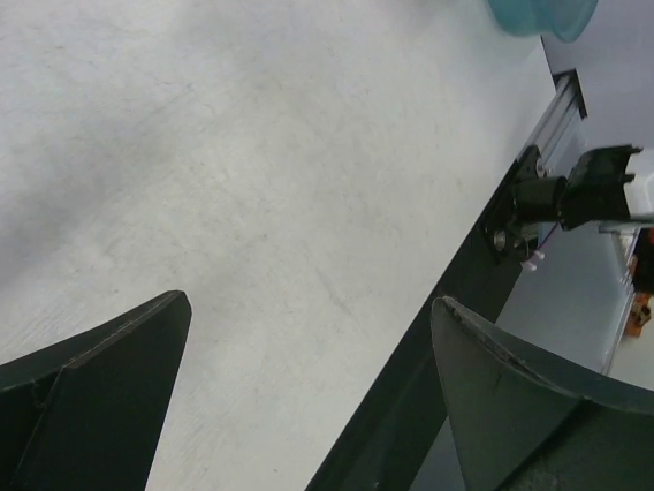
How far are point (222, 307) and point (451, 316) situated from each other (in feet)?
0.787

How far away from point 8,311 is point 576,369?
0.909 ft

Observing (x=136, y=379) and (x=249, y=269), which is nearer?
(x=136, y=379)

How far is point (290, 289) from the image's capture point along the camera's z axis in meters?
0.379

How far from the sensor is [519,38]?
652 millimetres

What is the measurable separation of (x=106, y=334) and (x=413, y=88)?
17.74 inches

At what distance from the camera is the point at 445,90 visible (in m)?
0.526

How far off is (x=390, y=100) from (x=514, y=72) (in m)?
0.282

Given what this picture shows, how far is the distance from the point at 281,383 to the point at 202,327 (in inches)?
3.52

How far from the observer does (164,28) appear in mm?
305

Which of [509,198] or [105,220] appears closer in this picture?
[105,220]

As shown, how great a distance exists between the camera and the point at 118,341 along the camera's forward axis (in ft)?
0.328

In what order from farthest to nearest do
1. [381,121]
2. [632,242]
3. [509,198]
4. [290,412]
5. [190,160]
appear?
1. [632,242]
2. [509,198]
3. [381,121]
4. [290,412]
5. [190,160]

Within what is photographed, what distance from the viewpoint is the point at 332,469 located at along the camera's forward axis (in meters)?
0.412

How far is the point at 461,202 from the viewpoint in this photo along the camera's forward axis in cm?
55.0

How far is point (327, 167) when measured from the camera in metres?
0.406

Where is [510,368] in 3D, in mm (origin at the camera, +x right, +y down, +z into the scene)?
(35, 24, 86)

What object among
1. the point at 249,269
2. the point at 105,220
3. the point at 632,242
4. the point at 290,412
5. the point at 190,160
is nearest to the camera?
the point at 105,220

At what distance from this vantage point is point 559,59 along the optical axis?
30.32 inches

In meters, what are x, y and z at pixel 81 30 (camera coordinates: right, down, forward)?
(-0.148, -0.129, 0.271)

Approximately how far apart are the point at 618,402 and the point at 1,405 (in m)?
0.089

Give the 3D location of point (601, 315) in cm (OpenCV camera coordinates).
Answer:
(54.8, 13.9, 89.7)
